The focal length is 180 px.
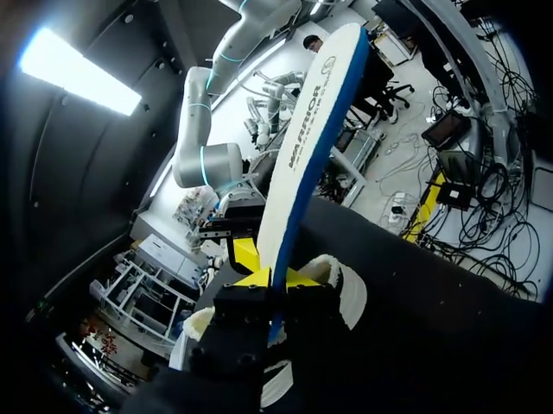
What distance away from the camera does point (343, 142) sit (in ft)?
5.101

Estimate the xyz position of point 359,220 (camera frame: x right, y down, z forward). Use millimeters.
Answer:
(108, 23, 227)

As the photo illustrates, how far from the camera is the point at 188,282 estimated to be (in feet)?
10.647

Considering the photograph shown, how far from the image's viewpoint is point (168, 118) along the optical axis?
3489 mm

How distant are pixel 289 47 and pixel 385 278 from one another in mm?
6036

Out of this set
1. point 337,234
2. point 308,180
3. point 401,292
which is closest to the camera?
point 308,180

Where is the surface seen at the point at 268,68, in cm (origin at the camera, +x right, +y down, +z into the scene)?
(-27.9, -370.6, 403.8)

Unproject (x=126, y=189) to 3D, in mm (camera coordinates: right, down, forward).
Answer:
(-3733, -334, 3343)

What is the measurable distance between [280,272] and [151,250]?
172.23 inches

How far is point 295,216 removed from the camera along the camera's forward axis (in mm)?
83

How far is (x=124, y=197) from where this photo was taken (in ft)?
11.118

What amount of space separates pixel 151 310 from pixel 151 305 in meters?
0.115

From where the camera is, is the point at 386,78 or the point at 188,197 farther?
the point at 188,197

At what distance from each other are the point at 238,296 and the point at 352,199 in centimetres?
159.5

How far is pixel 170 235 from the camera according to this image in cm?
421.5

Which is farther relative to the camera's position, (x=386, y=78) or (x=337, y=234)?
(x=386, y=78)

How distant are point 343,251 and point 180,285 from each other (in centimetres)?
399.8

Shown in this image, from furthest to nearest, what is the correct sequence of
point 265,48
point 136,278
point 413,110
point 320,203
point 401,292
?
1. point 265,48
2. point 136,278
3. point 413,110
4. point 320,203
5. point 401,292

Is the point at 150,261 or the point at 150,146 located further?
the point at 150,146

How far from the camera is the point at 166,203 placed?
447.1 cm

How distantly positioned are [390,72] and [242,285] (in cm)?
237.4

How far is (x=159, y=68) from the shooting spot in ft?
6.970

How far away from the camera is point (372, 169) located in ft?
4.936
